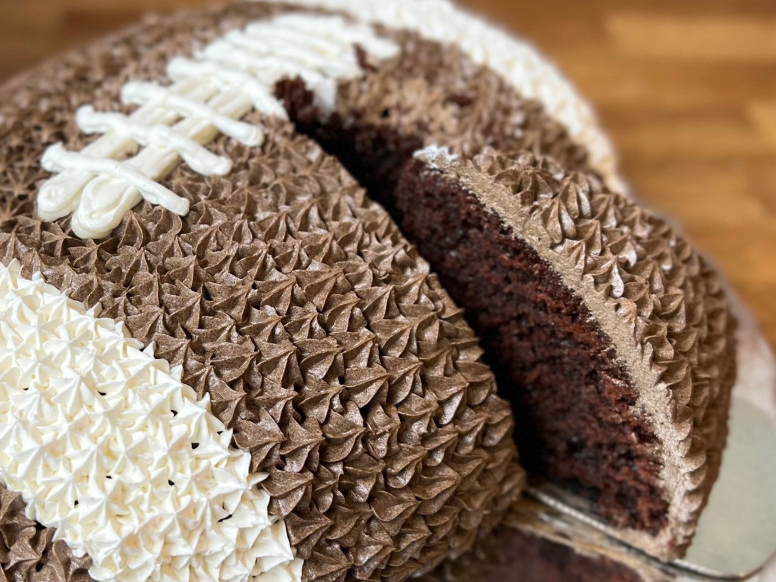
[request] Tell me the distance from the viewpoint to the lace stitch detail. Answer in inches. Leave out the unit.
[reply] 19.5
[request] How far off is the white frosting stripe @ column 53, row 428 from whoever took this picture, in inches? Leave out the unit.
[reply] 17.3
[request] Where along the depth axis is the spot at column 392, row 320, counting from the camera, in inches? Leave out the unit.
[reply] 18.4
[request] depth from camera for the spot at column 609, row 19
Answer in inches. Leave out the unit.
[reply] 31.7
[request] how far is the lace stitch detail @ column 198, row 116 from the white frosting stripe @ column 53, row 428 in real life
Answer in inches. Leave out the unit.
[reply] 4.2
[request] How far does the camera sit from the spot at column 746, row 51, in inches? Leave out the unit.
[reply] 30.9
